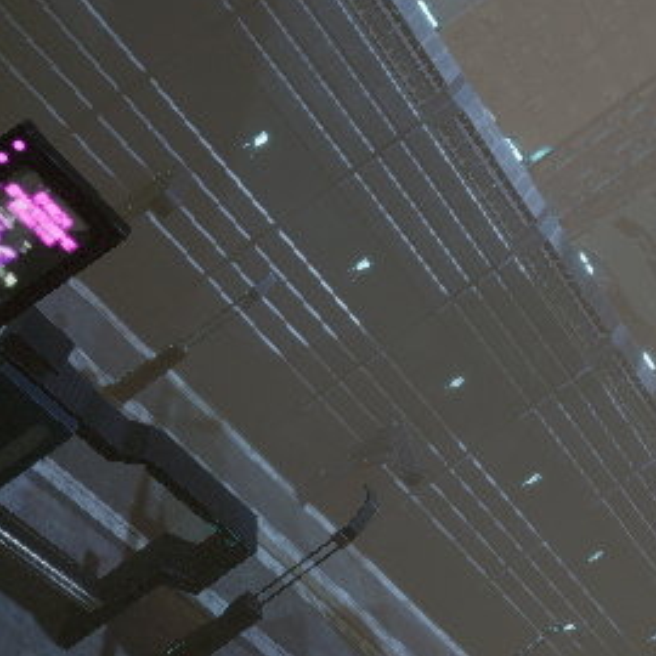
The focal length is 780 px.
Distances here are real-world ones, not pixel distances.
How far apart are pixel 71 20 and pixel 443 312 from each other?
48.9 ft

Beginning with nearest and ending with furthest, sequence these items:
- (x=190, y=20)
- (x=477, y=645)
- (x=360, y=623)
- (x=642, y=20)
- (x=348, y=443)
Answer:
(x=190, y=20), (x=360, y=623), (x=348, y=443), (x=477, y=645), (x=642, y=20)

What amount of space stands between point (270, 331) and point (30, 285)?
47.9 feet

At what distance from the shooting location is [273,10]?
24.2 metres

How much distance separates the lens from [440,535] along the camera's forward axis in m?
32.7

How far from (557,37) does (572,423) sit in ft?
142

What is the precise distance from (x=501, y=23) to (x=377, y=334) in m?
41.7

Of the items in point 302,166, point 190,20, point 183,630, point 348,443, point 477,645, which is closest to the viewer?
point 183,630

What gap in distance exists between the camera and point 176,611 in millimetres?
20114

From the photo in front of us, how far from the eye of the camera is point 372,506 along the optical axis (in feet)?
56.9

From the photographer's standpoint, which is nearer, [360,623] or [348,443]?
[360,623]

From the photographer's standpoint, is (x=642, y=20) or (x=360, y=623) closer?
(x=360, y=623)

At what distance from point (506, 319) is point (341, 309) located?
20.5ft

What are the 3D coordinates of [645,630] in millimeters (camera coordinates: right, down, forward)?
(15477, 14665, 36538)

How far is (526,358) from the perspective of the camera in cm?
2971

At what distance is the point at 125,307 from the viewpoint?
91.4 ft

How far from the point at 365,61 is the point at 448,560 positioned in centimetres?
2052

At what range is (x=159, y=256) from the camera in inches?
1062

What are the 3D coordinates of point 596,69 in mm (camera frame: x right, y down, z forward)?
(23458, -22804, 63346)

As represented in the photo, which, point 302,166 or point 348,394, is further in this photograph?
point 348,394

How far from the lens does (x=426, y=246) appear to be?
90.1ft

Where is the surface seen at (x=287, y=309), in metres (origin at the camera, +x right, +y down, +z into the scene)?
(-1.13, -0.75, 28.08)

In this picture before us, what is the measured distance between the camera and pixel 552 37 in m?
60.8
